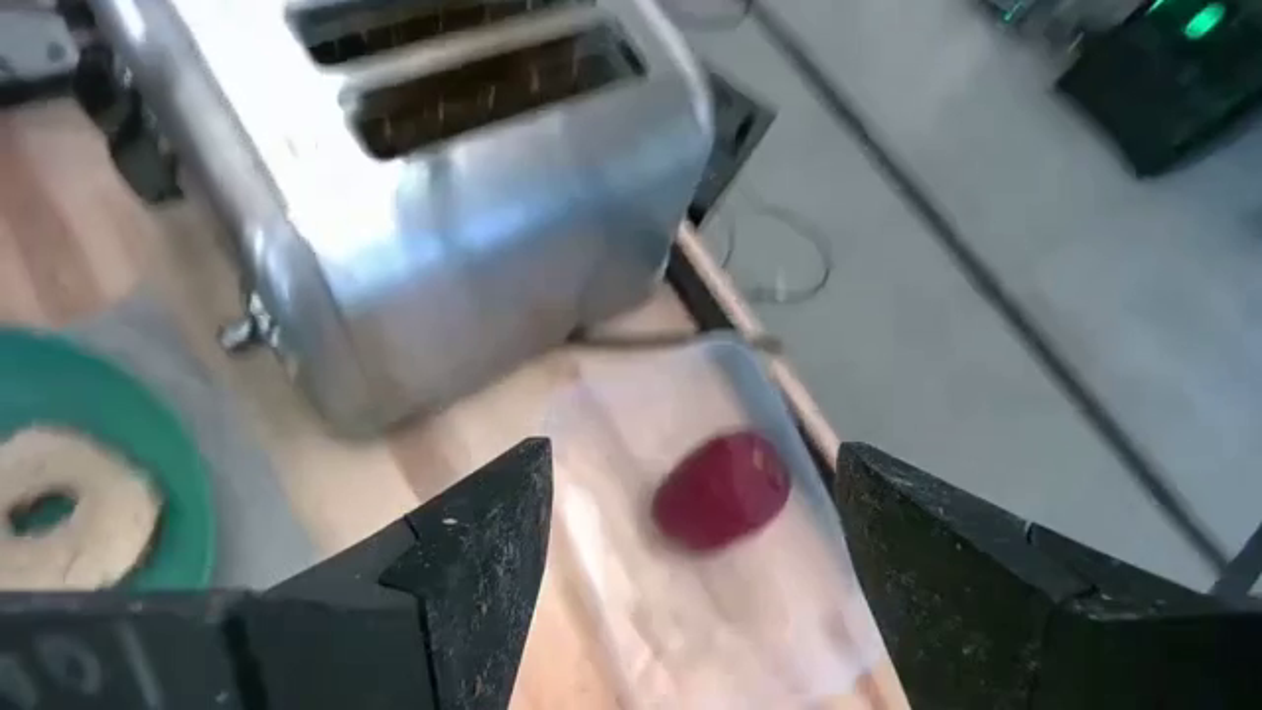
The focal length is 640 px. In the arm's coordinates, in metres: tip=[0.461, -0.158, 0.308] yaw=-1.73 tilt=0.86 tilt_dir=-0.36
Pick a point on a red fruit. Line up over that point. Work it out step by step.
Red fruit: pixel (720, 496)
Where the gripper would land: (538, 626)
Error right in the picture: about 0.091 m
Error up in the picture: about 0.065 m
Picture right, in the arm's axes = (cos(yaw), sin(yaw)) = (cos(-1.73), sin(-1.73)) = (-0.159, -0.987)
Picture up, in the arm's axes = (-sin(yaw), cos(yaw)) = (0.987, -0.159)
Move = error right * picture right + error up * picture up = 0.091 * (-0.159, -0.987) + 0.065 * (0.987, -0.159) = (0.050, -0.100) m
Goal = tip + move = (0.461, -0.158) + (0.050, -0.100) = (0.511, -0.258) m
Length of the move = sqrt(0.050^2 + (-0.100)^2) = 0.112 m
Already lined up (within 0.02 m)? 0.112 >= 0.02, so no
